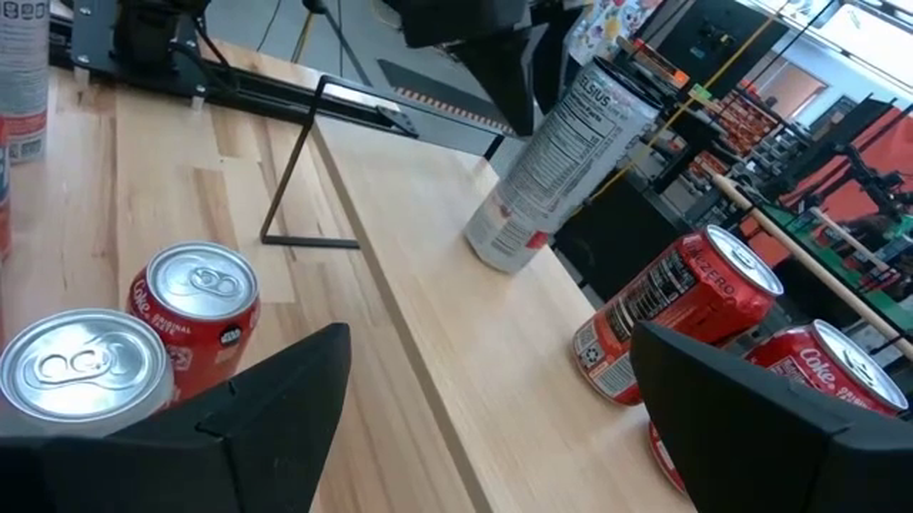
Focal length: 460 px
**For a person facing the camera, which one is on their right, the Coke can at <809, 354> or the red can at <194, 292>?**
the red can

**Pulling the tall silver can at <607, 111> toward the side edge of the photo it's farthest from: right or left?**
left

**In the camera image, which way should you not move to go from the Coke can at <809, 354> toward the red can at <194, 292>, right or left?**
right

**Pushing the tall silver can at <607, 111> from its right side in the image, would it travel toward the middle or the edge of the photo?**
the middle

